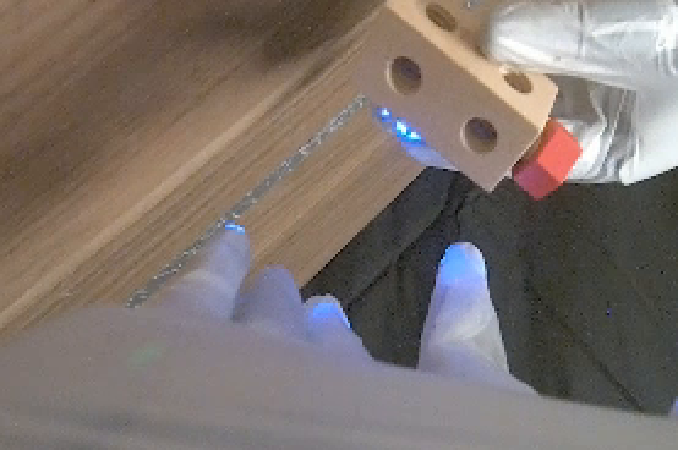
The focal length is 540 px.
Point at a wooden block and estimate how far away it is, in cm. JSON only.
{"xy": [476, 103], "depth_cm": 17.1}
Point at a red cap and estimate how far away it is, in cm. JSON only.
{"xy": [539, 174], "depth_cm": 18.4}
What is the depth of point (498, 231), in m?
0.70
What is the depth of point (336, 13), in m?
0.30
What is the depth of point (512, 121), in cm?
17.0
